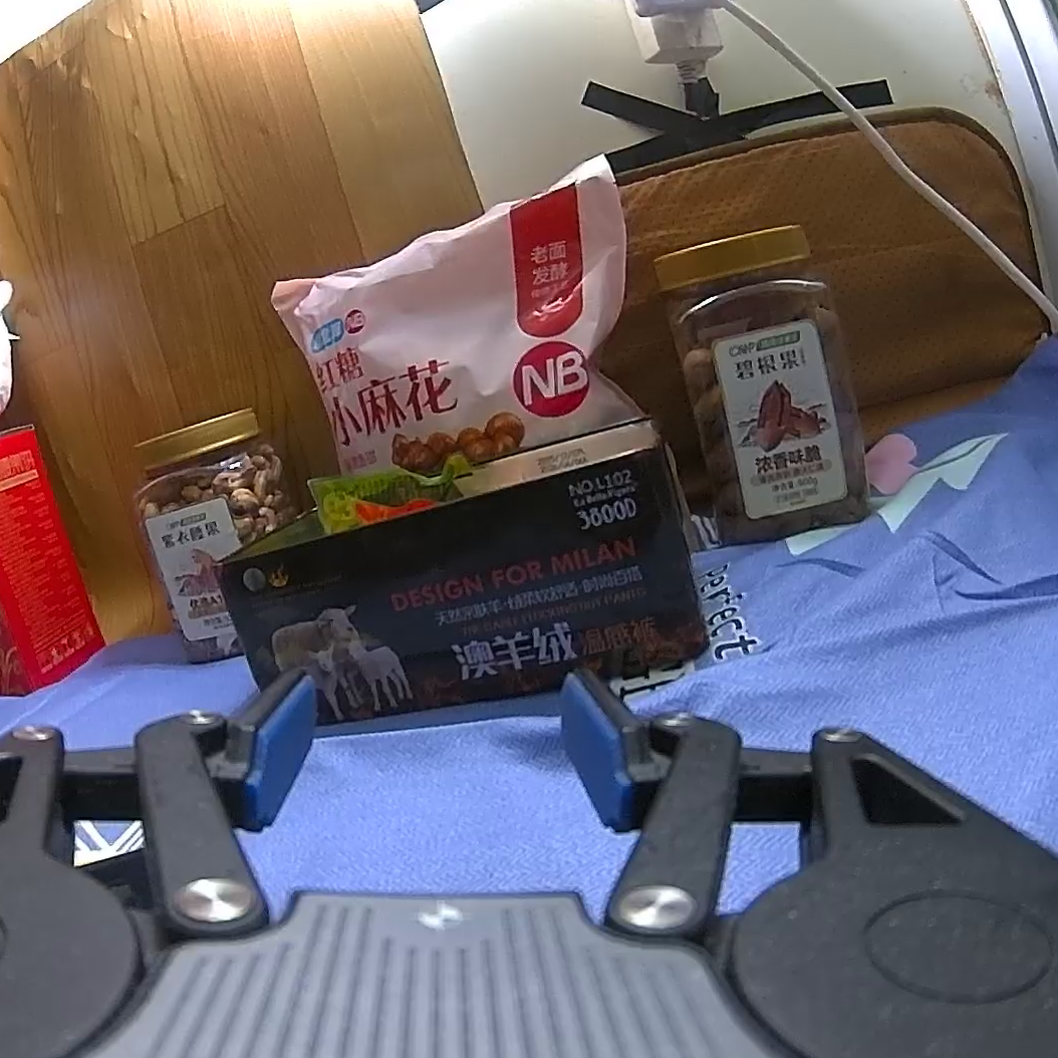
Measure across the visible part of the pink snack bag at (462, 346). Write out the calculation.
Real span: about 20.0 cm
Edge pixels: (323, 402), (624, 283)
Span in pixels = sqrt((624 - 323)^2 + (402 - 283)^2) = 324 px
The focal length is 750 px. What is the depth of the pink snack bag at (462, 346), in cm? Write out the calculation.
Distance from the camera = focal length * real span / span in pixels = 750 * 20.0 / 324 = 46.3 cm
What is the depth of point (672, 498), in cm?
27.2
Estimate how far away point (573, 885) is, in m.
0.18
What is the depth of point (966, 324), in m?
0.40
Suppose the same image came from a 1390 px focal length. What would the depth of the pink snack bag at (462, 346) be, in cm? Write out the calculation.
Distance from the camera = focal length * real span / span in pixels = 1390 * 20.0 / 324 = 85.8 cm
